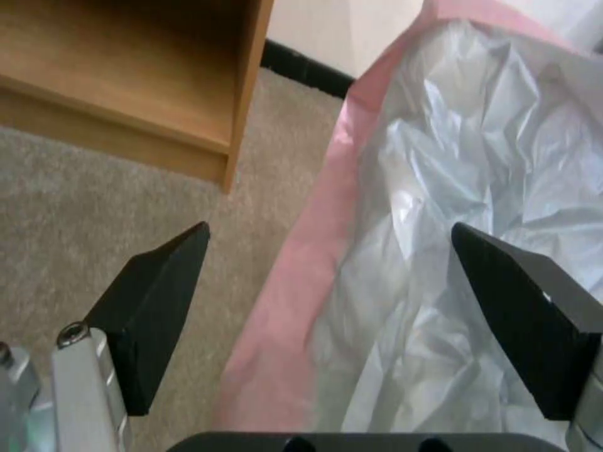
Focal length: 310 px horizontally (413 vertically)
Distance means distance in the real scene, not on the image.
| straight-line distance point x=76, y=264 to point x=58, y=107 | 15.1 cm |
| point x=179, y=64/point x=93, y=198 farther from lens | point x=179, y=64 |
| point x=58, y=107 observed depth | 36.8 cm |
| distance from camera to point x=311, y=110 | 68.8 cm |
| proximity winner point x=76, y=264 vs point x=302, y=134 | point x=76, y=264 |
| depth of point x=129, y=213 | 38.9 cm |
